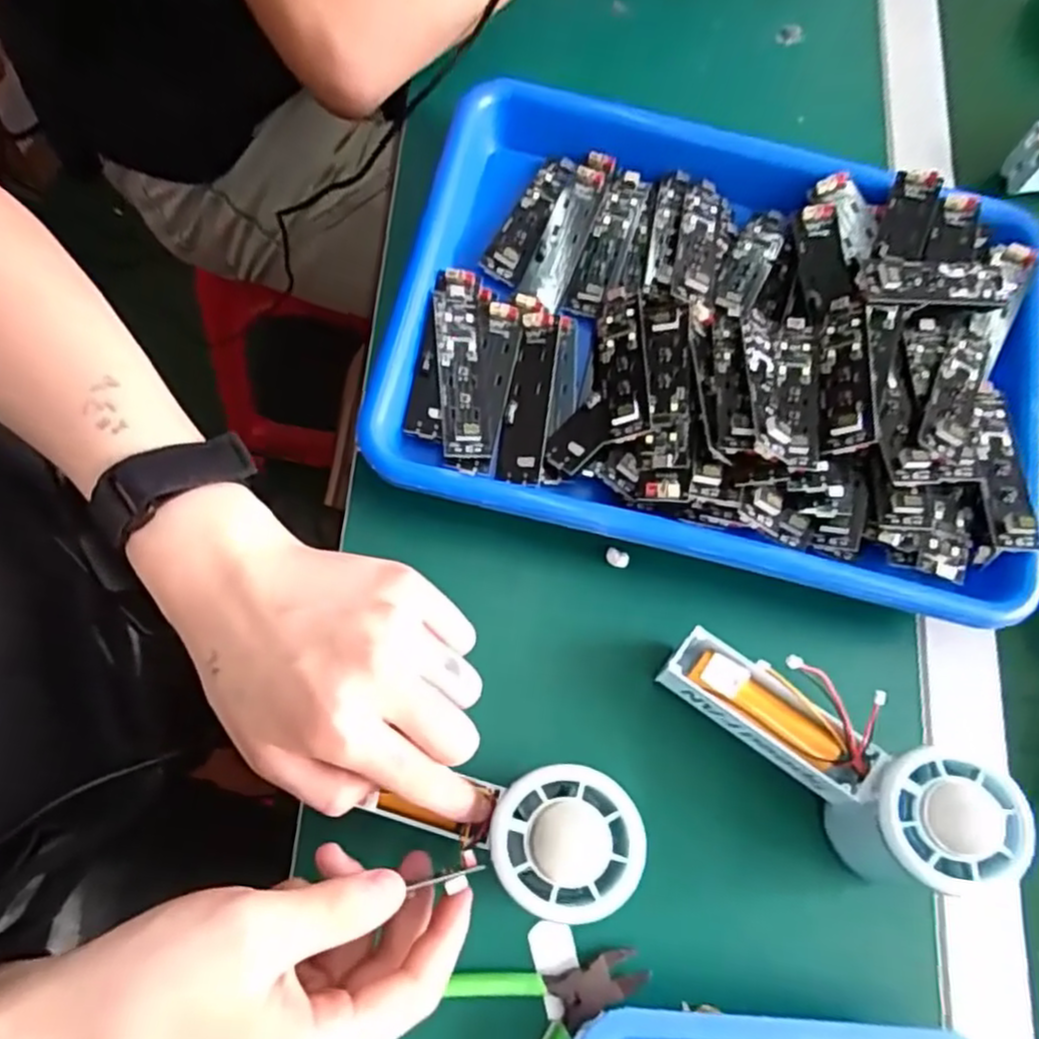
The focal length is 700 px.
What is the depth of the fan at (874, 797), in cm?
31.2
